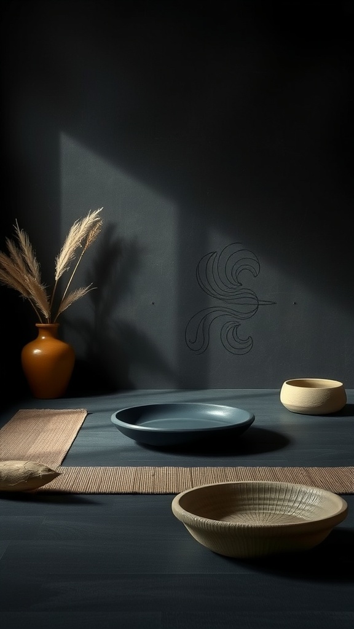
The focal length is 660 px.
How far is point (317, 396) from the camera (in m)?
3.10
